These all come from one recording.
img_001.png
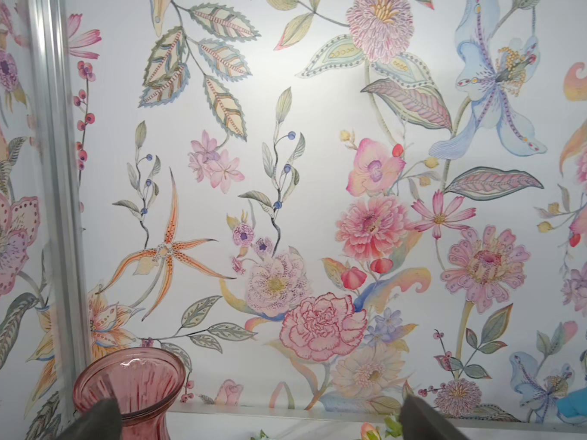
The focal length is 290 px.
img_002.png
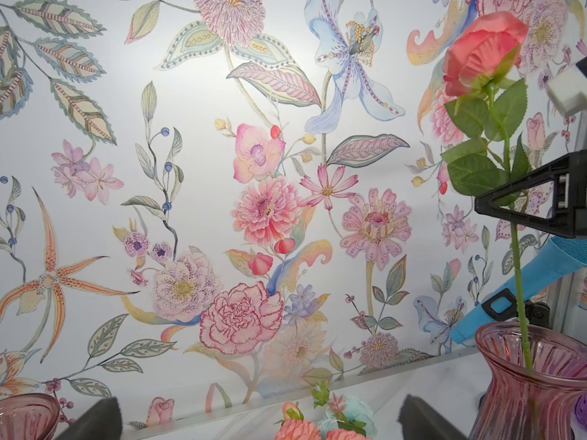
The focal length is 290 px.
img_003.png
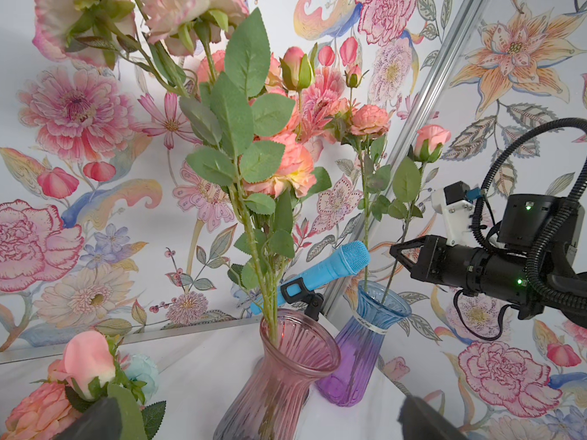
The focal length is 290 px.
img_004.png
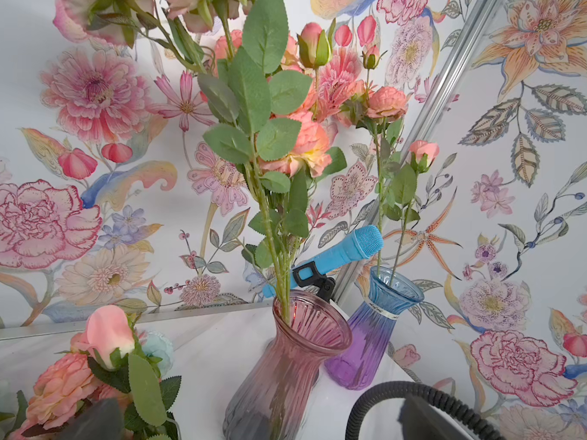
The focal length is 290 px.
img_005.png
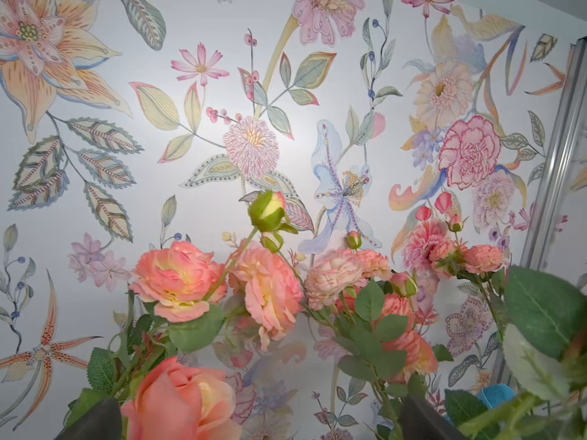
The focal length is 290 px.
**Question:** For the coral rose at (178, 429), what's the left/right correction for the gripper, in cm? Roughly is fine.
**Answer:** left by 4 centimetres

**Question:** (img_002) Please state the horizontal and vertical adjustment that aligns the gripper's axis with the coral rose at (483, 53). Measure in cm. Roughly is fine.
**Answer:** right by 19 centimetres, then up by 12 centimetres

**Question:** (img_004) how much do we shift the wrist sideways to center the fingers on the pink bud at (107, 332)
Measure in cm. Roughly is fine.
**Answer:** left by 15 centimetres

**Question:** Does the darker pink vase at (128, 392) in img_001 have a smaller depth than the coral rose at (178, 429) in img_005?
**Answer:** no

